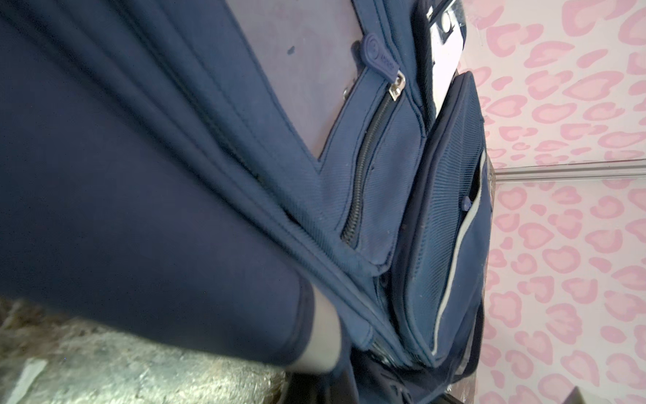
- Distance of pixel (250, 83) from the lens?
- Roughly 6.8 cm.
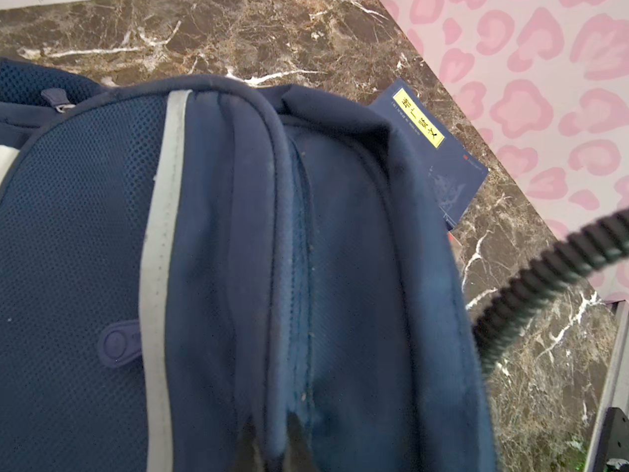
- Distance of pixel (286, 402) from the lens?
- Roughly 8.0 cm.
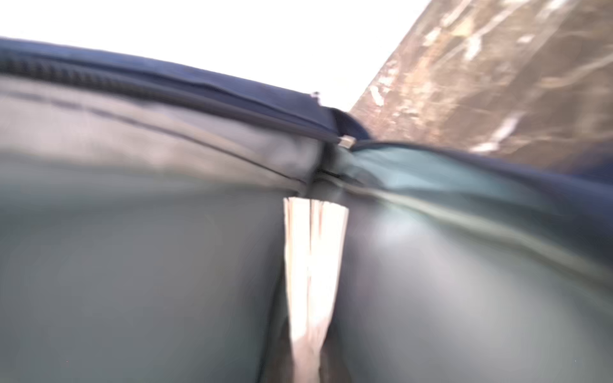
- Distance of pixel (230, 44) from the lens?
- Roughly 30.4 cm.
